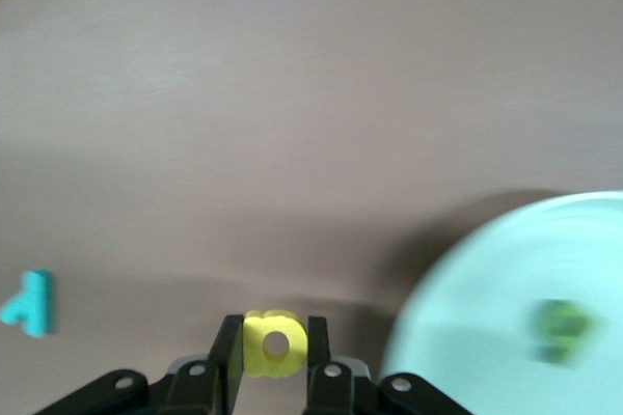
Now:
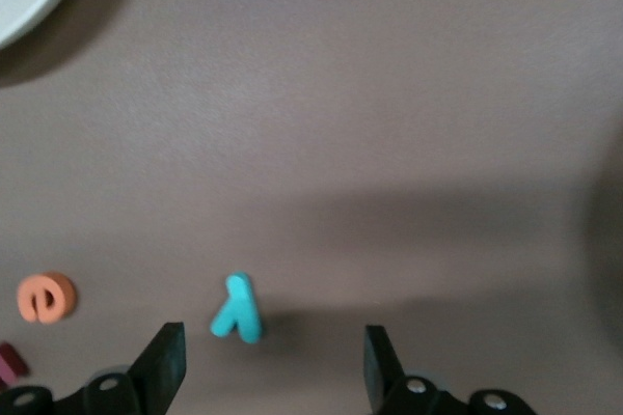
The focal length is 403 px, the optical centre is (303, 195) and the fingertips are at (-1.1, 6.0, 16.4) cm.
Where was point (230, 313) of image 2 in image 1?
[16, 305]
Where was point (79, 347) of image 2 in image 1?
out of view
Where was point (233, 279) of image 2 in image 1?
[28, 274]
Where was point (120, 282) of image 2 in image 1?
out of view
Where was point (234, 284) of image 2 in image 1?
[28, 279]
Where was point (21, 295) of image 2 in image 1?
out of view
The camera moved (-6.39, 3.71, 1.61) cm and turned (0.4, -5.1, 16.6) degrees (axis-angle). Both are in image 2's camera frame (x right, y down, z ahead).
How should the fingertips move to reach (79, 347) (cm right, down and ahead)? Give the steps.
Same point in image 1: out of view, so can't triangulate
Depth ≈ 21.2 cm
Right of the camera ≈ -11.9 cm
Down from the camera ≈ 8.1 cm
From the fingertips = (right, down, depth) - fingertips = (-11.9, 8.1, 21.2) - (-1.1, 6.0, 16.4) = (-10.8, 2.1, 4.8) cm
Between the fingers? no
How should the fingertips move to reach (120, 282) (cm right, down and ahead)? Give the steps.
Same point in image 1: out of view, so can't triangulate
Depth ≈ 20.7 cm
Right of the camera = (x - centre x) * depth / focal length = (120 - 303) * 20.7 / 403 = -9.4 cm
Down from the camera = (y - centre y) * depth / focal length = (282 - 195) * 20.7 / 403 = 4.5 cm
From the fingertips = (right, down, depth) - fingertips = (-9.4, 4.5, 20.7) - (-1.1, 6.0, 16.4) = (-8.3, -1.5, 4.3) cm
Between the fingers? no
